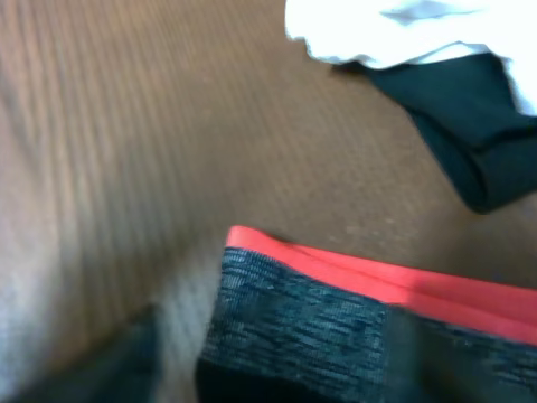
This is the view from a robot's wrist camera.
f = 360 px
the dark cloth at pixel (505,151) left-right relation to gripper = right
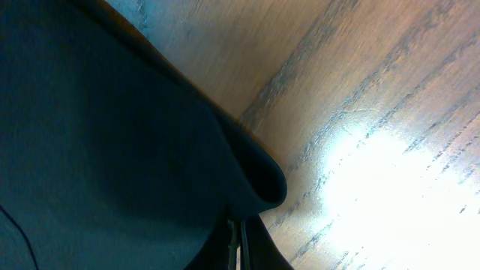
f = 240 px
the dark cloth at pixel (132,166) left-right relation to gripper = left
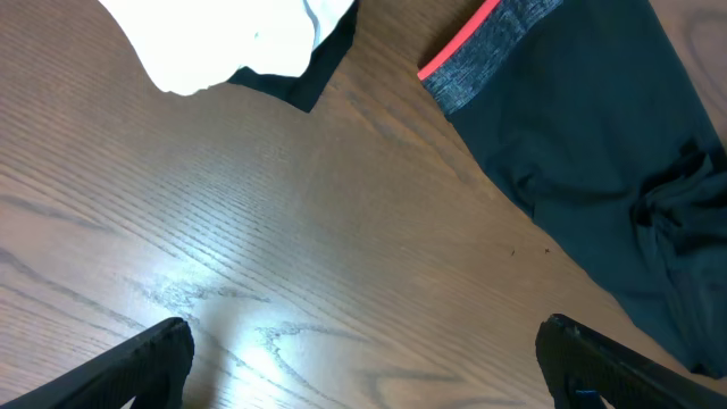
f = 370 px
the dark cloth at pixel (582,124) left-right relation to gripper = right
